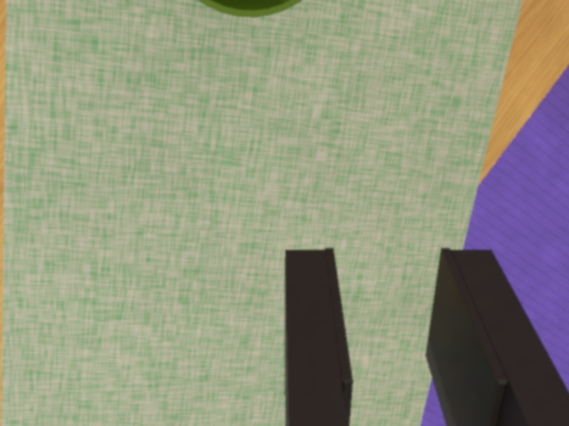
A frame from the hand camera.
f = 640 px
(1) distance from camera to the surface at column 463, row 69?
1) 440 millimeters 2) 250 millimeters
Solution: 1
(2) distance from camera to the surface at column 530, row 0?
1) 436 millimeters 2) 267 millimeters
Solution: 1
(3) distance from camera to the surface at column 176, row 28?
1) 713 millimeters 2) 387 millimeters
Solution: 2
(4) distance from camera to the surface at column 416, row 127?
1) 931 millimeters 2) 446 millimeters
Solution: 2
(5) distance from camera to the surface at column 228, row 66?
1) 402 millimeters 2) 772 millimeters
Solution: 1
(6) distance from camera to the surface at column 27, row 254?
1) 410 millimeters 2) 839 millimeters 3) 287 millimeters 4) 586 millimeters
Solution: 1
